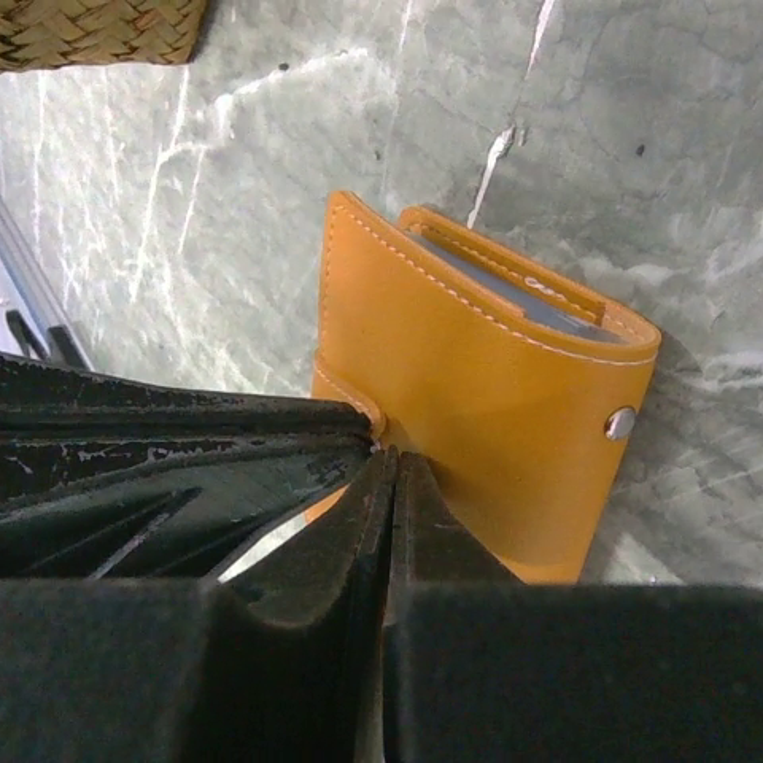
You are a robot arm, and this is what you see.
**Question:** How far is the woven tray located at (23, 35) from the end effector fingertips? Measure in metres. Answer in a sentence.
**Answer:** The straight-line distance between the gripper tips and the woven tray is 0.158 m.

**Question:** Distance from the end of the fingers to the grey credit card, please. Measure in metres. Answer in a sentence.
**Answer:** The separation between the fingertips and the grey credit card measures 0.048 m.

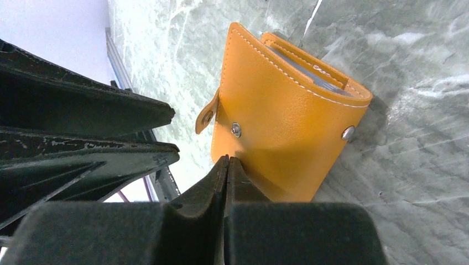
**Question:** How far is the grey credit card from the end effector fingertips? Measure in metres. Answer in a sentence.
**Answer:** The straight-line distance between the gripper tips and the grey credit card is 0.078 m.

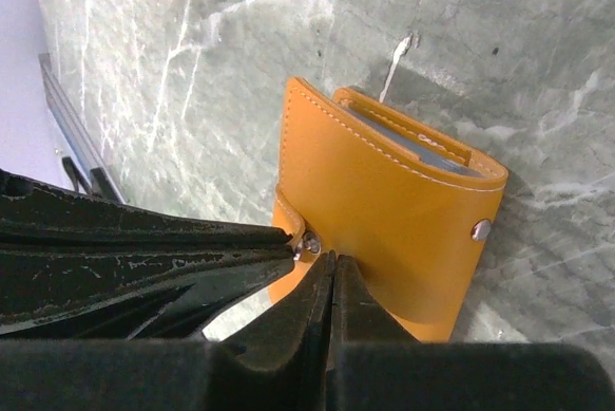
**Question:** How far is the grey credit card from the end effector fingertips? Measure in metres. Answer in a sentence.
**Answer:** The straight-line distance between the gripper tips and the grey credit card is 0.051 m.

